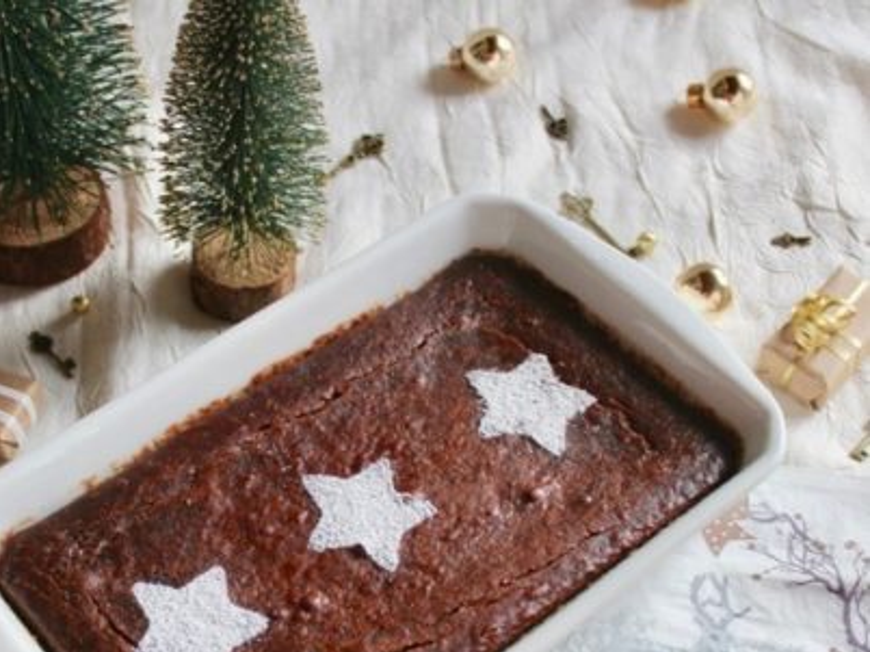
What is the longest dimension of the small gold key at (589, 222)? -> 43 mm
